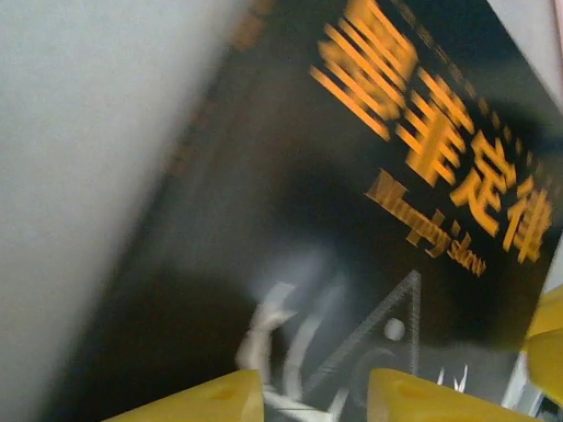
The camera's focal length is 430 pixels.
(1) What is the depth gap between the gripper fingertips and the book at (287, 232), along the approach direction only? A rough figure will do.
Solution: ~2 cm.
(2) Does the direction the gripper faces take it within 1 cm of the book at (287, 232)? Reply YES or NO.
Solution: NO.
